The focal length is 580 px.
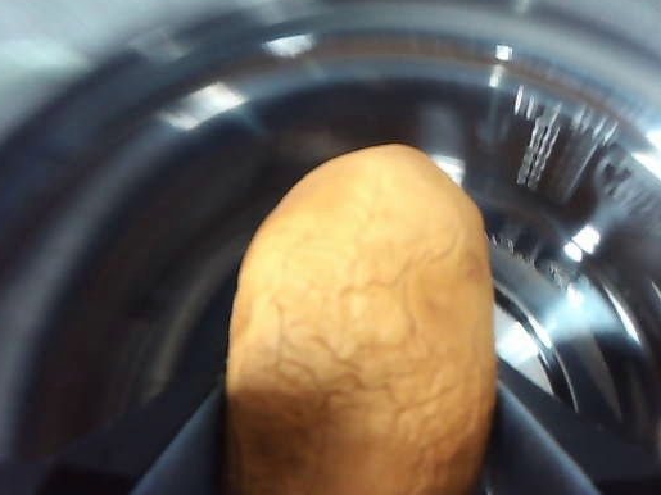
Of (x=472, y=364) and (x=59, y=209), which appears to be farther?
(x=59, y=209)

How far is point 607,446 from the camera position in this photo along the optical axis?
0.284 feet

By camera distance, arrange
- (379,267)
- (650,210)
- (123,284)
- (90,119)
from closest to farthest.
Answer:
(379,267)
(650,210)
(90,119)
(123,284)

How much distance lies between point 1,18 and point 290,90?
0.926 ft

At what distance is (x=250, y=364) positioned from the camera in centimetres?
9.2

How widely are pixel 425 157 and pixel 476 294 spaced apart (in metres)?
0.03

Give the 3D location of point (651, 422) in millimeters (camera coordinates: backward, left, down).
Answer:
(-171, -97, 53)

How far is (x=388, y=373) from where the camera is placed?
0.09 meters

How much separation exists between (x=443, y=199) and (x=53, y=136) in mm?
117

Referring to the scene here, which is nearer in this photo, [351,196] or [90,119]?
[351,196]

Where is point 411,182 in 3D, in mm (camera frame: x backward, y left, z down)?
(-102, -14, -12)

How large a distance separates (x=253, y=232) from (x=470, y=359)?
0.12m

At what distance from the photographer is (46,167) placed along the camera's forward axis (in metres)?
0.17

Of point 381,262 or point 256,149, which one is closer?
point 381,262

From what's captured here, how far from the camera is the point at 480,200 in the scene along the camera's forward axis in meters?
0.18

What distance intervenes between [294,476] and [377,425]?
0.050 ft

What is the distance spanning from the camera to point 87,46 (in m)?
0.34

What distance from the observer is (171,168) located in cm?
17.6

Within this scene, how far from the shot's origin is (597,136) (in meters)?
0.14

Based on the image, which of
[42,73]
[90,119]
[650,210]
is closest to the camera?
[650,210]

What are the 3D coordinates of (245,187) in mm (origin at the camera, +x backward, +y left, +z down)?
(-192, 28, -20)

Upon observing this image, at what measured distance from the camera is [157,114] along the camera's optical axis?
0.17 metres

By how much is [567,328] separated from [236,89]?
0.457ft
